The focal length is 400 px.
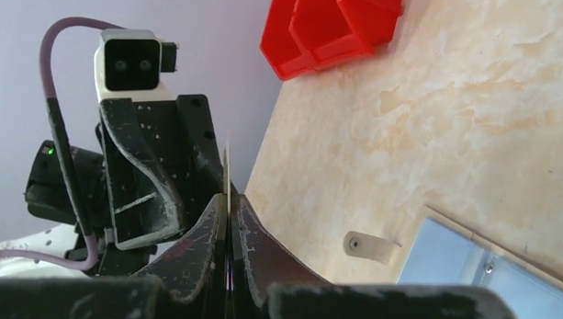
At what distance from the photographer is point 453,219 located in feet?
1.03

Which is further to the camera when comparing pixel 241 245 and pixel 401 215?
pixel 401 215

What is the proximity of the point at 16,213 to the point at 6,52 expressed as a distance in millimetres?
288

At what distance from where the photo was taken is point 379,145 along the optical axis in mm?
417

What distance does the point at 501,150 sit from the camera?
291mm

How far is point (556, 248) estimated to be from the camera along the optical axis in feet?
0.80

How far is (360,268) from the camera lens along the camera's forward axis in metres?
0.40

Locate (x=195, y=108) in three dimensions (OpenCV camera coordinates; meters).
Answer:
(-0.062, -0.037, 0.278)

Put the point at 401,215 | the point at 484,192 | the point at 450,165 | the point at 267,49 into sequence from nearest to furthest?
1. the point at 484,192
2. the point at 450,165
3. the point at 401,215
4. the point at 267,49

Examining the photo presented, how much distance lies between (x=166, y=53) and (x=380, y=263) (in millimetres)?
256

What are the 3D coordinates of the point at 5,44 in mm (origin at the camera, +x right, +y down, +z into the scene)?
(-458, -191, 607)

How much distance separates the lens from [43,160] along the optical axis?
30.3 cm

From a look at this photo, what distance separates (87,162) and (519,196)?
319 mm

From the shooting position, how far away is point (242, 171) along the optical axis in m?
0.80

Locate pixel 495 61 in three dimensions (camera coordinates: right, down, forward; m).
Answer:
(0.161, -0.075, 0.314)

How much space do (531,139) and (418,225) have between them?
0.357ft

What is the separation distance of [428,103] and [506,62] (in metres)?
0.07

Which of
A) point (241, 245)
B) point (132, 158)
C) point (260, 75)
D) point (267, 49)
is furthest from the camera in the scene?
point (260, 75)

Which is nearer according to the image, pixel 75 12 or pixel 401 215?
pixel 401 215

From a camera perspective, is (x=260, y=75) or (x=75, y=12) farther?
(x=260, y=75)

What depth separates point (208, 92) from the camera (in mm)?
736

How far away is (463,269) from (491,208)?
0.05 m

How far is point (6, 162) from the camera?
655 millimetres
